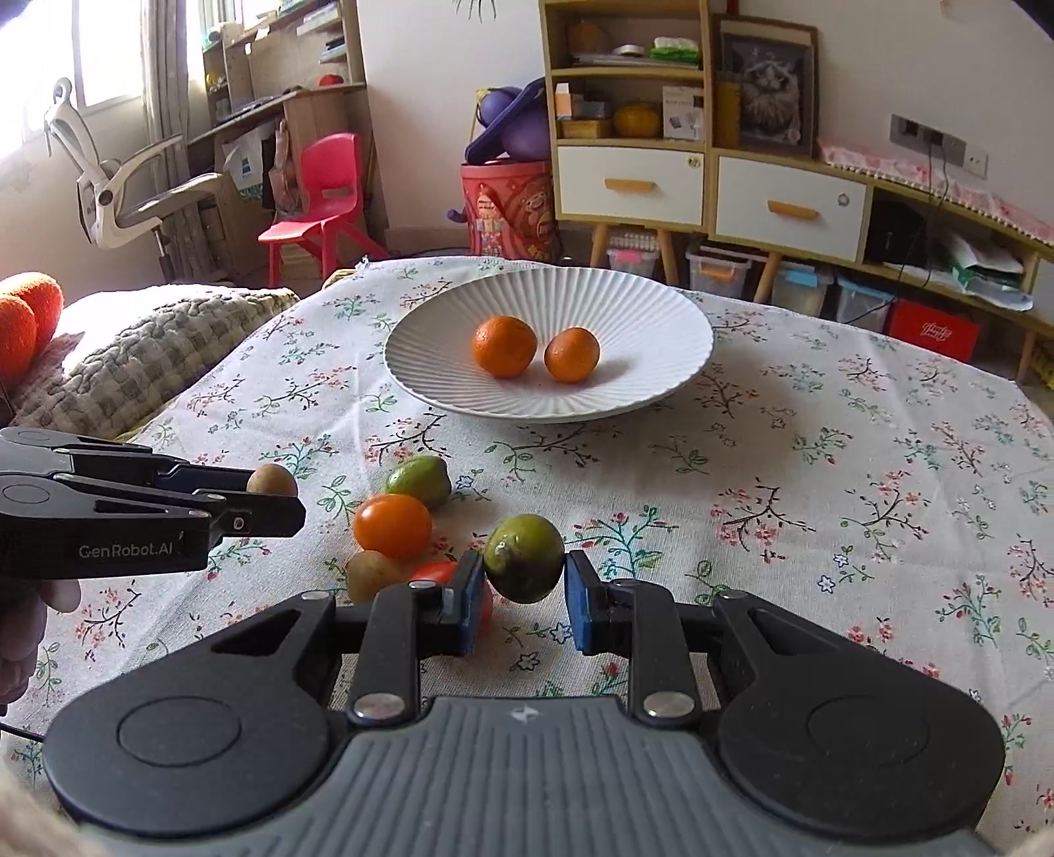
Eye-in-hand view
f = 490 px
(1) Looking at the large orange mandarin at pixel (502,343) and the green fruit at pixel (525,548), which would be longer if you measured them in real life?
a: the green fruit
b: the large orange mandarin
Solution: b
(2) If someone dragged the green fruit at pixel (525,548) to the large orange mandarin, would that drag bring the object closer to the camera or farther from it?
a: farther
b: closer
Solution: a
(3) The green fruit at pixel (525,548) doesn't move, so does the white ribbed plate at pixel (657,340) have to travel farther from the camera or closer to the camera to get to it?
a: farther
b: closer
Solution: b
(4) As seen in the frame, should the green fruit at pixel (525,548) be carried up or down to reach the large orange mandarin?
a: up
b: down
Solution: a
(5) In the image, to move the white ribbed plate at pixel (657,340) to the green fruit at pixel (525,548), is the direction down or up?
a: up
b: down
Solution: b
